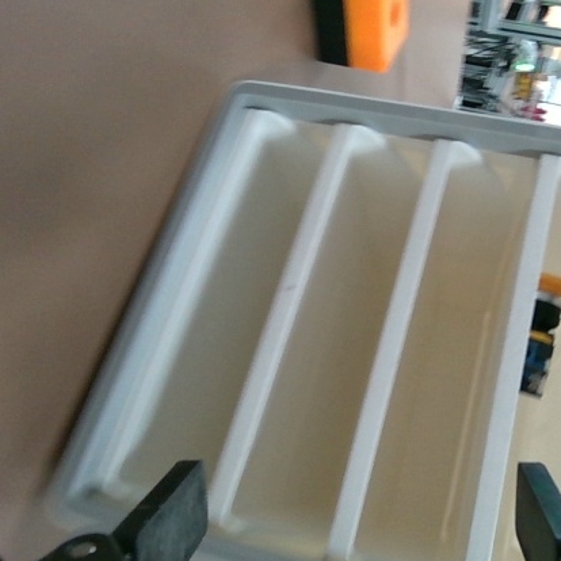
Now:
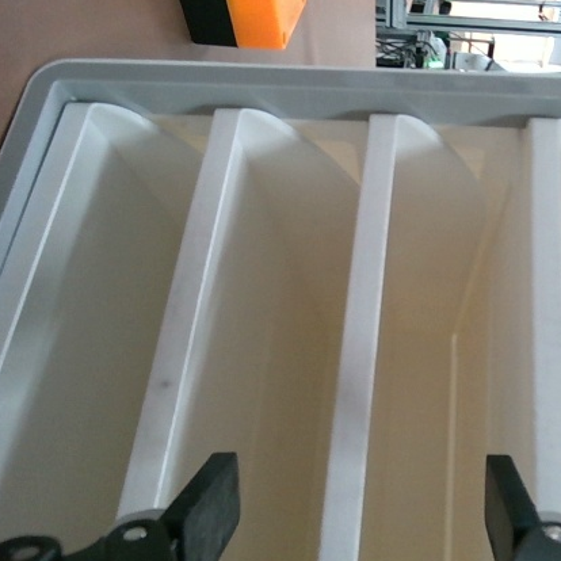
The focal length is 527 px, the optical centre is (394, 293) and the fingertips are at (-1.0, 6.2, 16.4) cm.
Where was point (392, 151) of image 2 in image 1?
[446, 167]
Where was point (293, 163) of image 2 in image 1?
[382, 163]
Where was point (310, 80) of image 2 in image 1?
[401, 113]
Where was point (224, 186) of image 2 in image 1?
[333, 179]
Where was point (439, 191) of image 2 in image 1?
[479, 194]
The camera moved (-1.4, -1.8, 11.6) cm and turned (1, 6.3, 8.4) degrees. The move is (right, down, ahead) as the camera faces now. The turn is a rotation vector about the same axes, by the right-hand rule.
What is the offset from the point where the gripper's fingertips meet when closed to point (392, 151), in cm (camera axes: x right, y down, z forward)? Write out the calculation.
Match in image 1: (446, 167)
Lens distortion: small, but the point shifts too little to triangulate reliably
Estimated depth ~ 21.8 cm
Right of the camera = (x - centre x) * depth / focal length = (392 - 394) * 21.8 / 527 = -0.1 cm
Down from the camera = (y - centre y) * depth / focal length = (151 - 293) * 21.8 / 527 = -5.9 cm
Offset = (right, down, depth) - fingertips = (-0.1, -5.9, 21.8) - (-1.0, 6.2, 16.4) = (0.9, -12.1, 5.4) cm
Between the fingers? no
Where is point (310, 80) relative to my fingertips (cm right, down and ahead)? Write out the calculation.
Match in image 1: (401, 113)
Lens distortion: small
Corrected for the turn = (401, 113) rotated by (-1, -6.3, -8.4) degrees = (317, 127)
Shift in y = 127 - 80 = 47 px
Pixels from centre = 127 - 293 = -166 px
Depth = (focal length * move down - pixels from centre * move ahead) / shift = (527 * (-1.8) - (-166) * 11.6) / 47 = (-948.6 - (-1925.6)) / 47 = 977 / 47 = 20.8 cm
Right of the camera = (x - centre x) * depth / focal length = (310 - 394) * 20.8 / 527 = -3.3 cm
Down from the camera = (y - centre y) * depth / focal length = (80 - 293) * 20.8 / 527 = -8.4 cm
Offset = (right, down, depth) - fingertips = (-3.3, -8.4, 20.8) - (-1.0, 6.2, 16.4) = (-2.3, -14.6, 4.4) cm
Between the fingers? no
